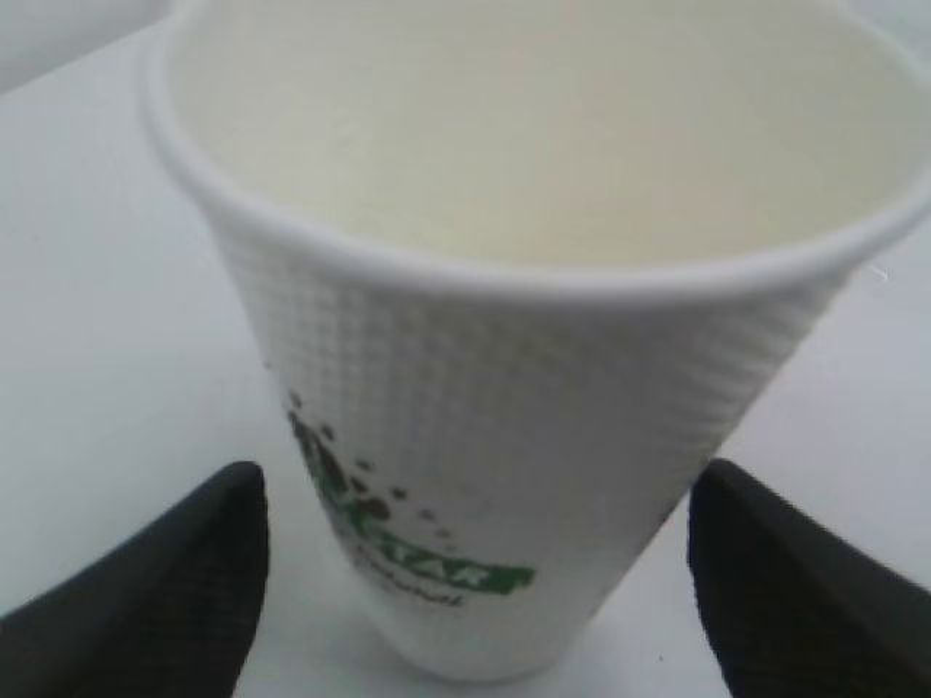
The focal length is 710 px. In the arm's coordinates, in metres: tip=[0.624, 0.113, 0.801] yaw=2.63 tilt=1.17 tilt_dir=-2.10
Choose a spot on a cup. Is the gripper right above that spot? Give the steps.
Cup: pixel (538, 351)
Spot straight below the gripper: (467, 624)
Gap right in the image ≈ 0.003 m
Gap up in the image ≈ -0.017 m (measured in the arm's xy plane; from this camera angle, the point appears above the landing spot)
Image right, in the arm's axes = (cos(yaw), sin(yaw)) = (cos(2.63), sin(2.63)) = (-0.872, 0.490)
Image up, in the arm's axes = (-sin(yaw), cos(yaw)) = (-0.490, -0.872)
Move = gap right × image right + gap up × image up = 0.003 × (-0.872, 0.490) + (-0.017) × (-0.490, -0.872) = (0.006, 0.016) m
New position = tip + move = (0.624, 0.113) + (0.006, 0.016) = (0.630, 0.129) m
Length of the move = √(0.006² + 0.016²) = 0.017 m
Lined up (within 0.02 m)? 0.017 < 0.02, so yes
